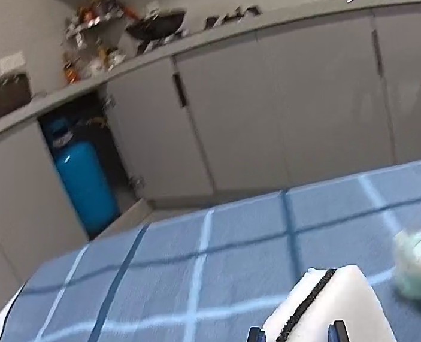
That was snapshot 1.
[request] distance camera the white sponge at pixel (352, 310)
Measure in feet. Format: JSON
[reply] {"estimate_ft": 0.4}
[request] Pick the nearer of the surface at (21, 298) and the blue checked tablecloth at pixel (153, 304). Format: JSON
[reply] {"estimate": "blue checked tablecloth at pixel (153, 304)"}
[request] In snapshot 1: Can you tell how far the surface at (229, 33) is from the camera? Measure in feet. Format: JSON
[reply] {"estimate_ft": 4.4}
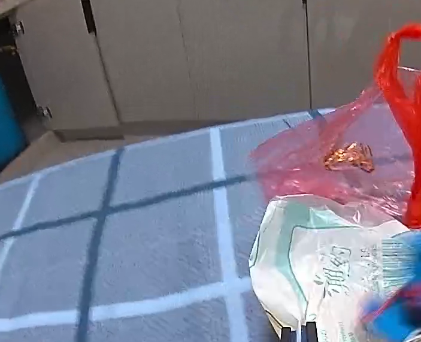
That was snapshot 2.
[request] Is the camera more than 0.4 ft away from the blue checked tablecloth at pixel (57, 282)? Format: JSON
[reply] {"estimate": true}
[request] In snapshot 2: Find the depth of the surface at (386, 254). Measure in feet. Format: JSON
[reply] {"estimate_ft": 0.5}
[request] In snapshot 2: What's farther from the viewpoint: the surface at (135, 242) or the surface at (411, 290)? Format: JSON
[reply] {"estimate": "surface at (135, 242)"}
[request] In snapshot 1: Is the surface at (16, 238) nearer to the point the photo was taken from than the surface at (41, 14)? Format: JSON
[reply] {"estimate": true}
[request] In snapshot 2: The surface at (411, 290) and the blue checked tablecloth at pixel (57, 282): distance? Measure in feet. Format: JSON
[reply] {"estimate_ft": 0.8}
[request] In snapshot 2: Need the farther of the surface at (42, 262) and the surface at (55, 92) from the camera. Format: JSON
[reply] {"estimate": "surface at (55, 92)"}
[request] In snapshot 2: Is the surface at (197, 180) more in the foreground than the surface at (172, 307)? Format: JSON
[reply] {"estimate": false}
